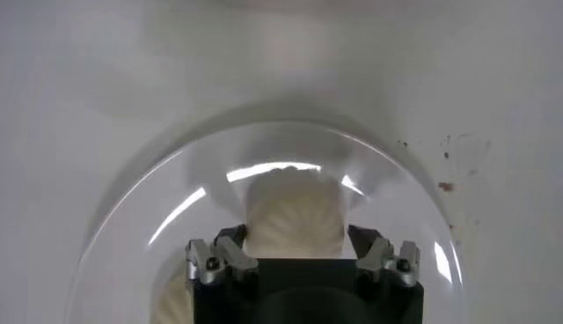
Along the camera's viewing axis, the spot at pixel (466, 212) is 0.274 metres out.
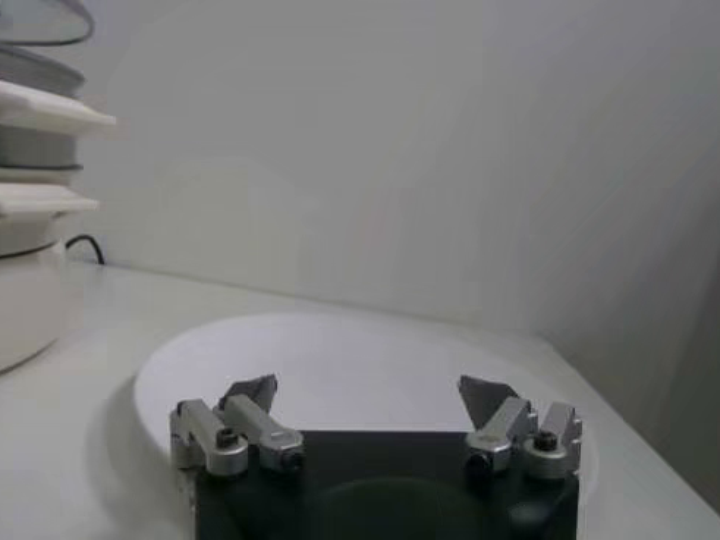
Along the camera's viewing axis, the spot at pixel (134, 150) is 0.648 metres out.
